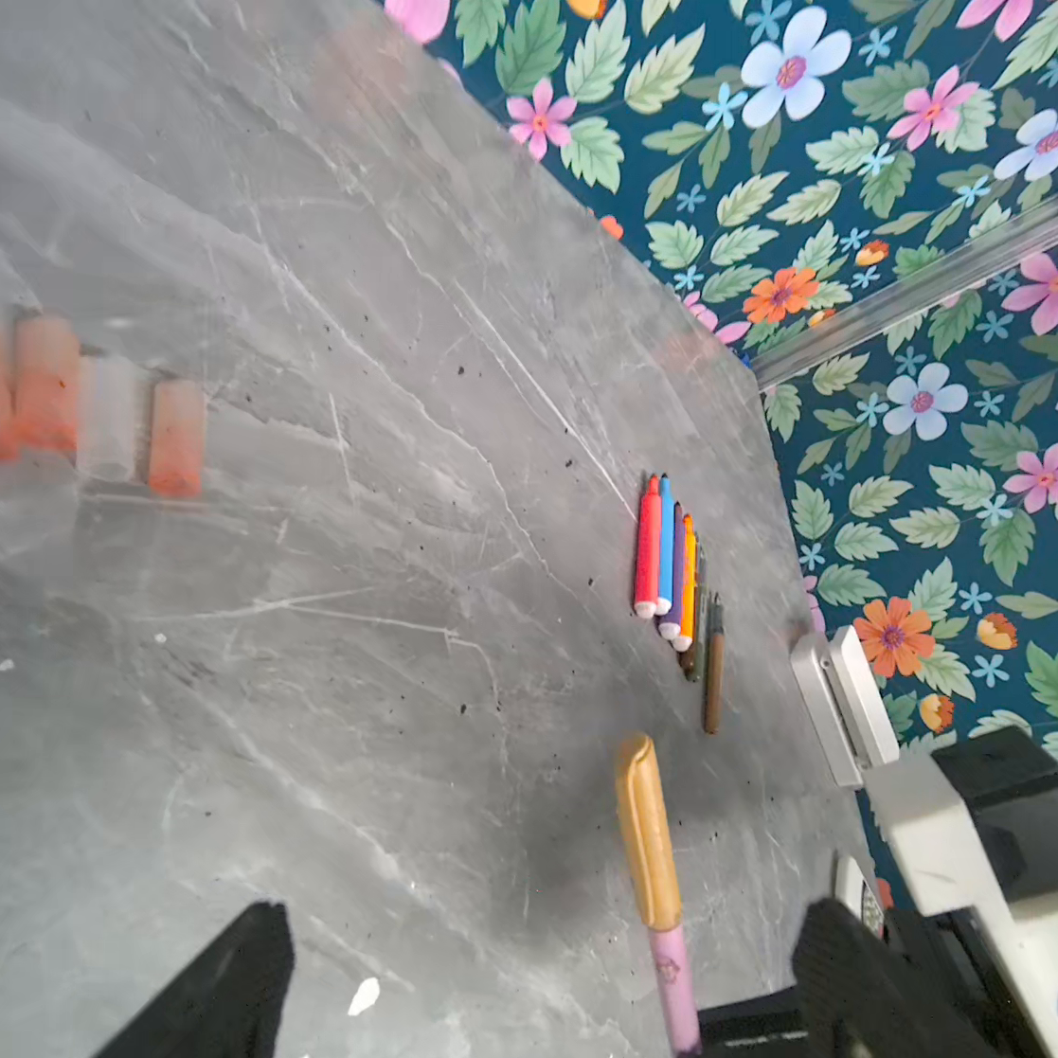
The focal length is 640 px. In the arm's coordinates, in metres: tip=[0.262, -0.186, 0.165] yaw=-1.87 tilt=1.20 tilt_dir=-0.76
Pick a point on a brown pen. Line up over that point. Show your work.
Brown pen: at (717, 636)
Going straight down, the gripper lands at: (136, 960)
Offset right in the image ≈ 0.365 m
Offset up in the image ≈ 0.216 m
Image right, in the arm's axes = (cos(yaw), sin(yaw)) = (cos(-1.87), sin(-1.87)) = (-0.295, -0.956)
Image up, in the arm's axes = (-sin(yaw), cos(yaw)) = (0.956, -0.295)
Move = offset right · image right + offset up · image up = 0.365 · (-0.295, -0.956) + 0.216 · (0.956, -0.295) = (0.099, -0.413) m
Goal = tip + move = (0.262, -0.186) + (0.099, -0.413) = (0.361, -0.599) m
Distance to move = √(0.099² + (-0.413)²) = 0.425 m
Lined up before moving (within 0.02 m)? 0.425 ≥ 0.02, so no
